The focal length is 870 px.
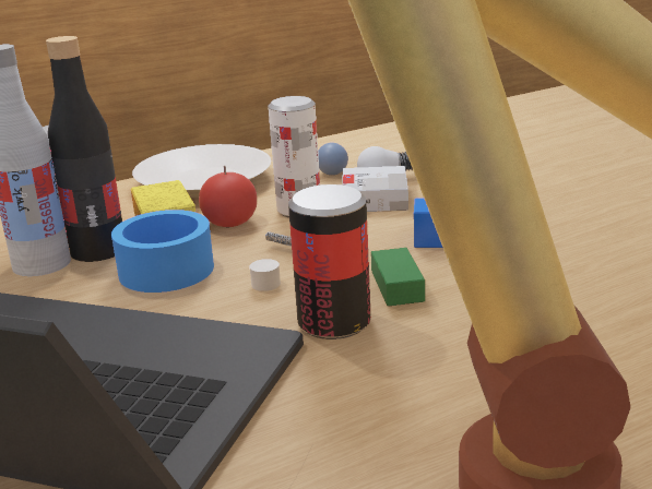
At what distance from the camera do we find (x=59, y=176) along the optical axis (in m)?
0.901

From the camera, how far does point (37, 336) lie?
0.413 metres

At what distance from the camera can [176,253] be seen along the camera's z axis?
84.6 centimetres

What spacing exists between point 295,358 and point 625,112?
338mm

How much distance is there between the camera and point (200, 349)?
0.730 m

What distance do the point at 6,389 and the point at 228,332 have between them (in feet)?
0.948

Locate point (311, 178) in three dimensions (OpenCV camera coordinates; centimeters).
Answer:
(-1.6, -7.6, 99.4)

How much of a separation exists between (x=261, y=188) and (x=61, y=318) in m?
0.378

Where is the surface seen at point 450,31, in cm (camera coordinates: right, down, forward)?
(6.0, -10.2, 41.2)

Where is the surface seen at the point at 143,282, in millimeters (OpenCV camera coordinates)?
(-178, 37, 855)

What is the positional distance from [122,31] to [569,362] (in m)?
1.027

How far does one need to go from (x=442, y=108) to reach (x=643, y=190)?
2.255 ft

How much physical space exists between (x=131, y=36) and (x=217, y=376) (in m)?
0.790

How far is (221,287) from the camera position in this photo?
2.821 feet

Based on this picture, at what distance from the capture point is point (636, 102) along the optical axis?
1.731 ft

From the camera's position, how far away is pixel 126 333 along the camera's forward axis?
763mm

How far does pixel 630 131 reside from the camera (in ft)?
4.076

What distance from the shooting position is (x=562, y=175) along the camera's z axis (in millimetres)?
1094
